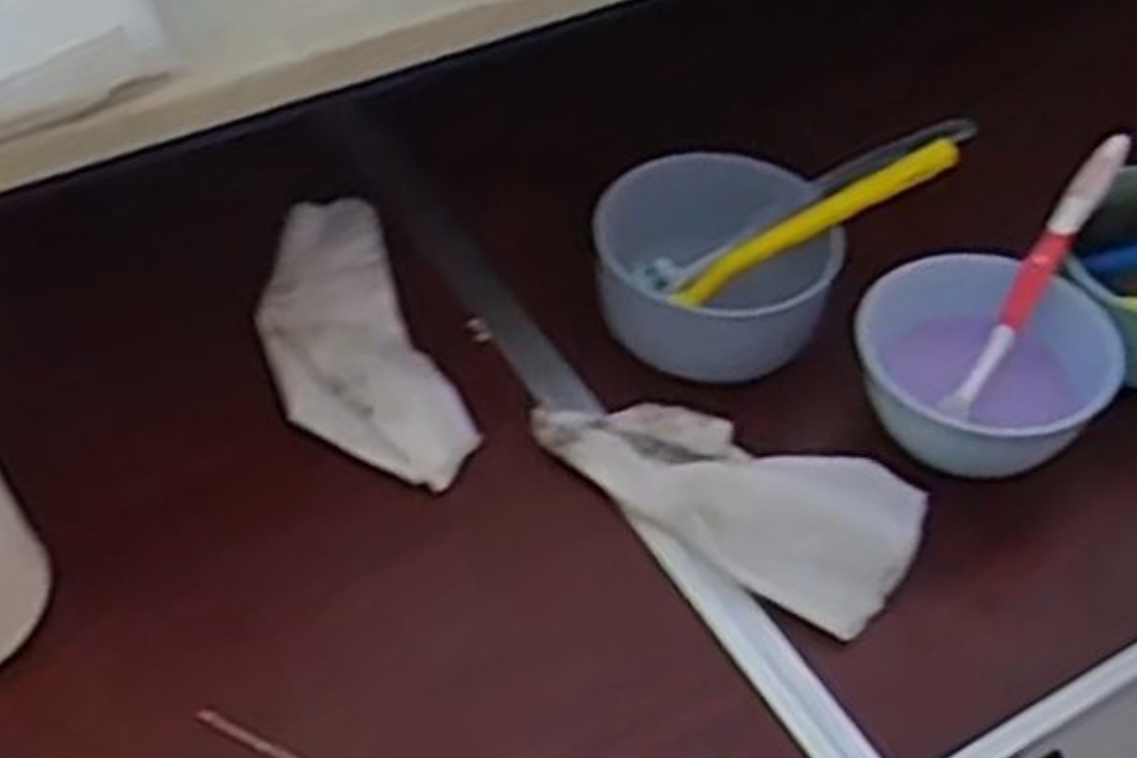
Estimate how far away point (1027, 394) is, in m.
0.608
